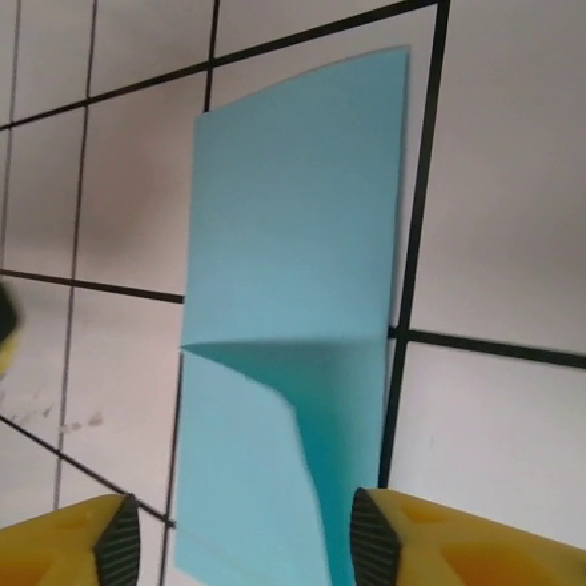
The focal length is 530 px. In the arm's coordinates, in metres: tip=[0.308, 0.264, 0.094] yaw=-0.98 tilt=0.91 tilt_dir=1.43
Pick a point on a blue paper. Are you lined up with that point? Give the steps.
Blue paper: pixel (297, 163)
Spot straight below the gripper: (442, 459)
Error right in the picture ≈ -0.045 m
Error up in the picture ≈ 0.101 m
Picture right, in the arm's axes = (cos(yaw), sin(yaw)) = (cos(-0.98), sin(-0.98)) = (0.557, -0.830)
Picture up, in the arm's axes = (-sin(yaw), cos(yaw)) = (0.830, 0.557)
Move = error right · picture right + error up · picture up = -0.045 · (0.557, -0.830) + 0.101 · (0.830, 0.557) = (0.059, 0.094) m
Goal = tip + move = (0.308, 0.264) + (0.059, 0.094) = (0.367, 0.358) m
Length of the move = √(0.059² + 0.094²) = 0.111 m
Lined up (within 0.02 m)? 0.111 ≥ 0.02, so no
